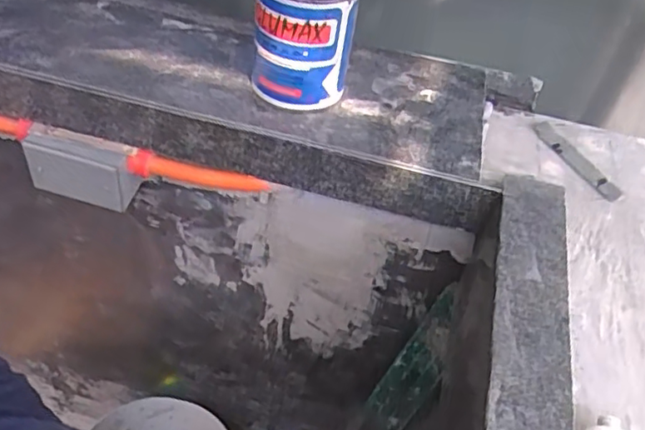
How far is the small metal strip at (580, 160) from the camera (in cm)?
64.1
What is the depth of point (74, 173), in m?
0.673
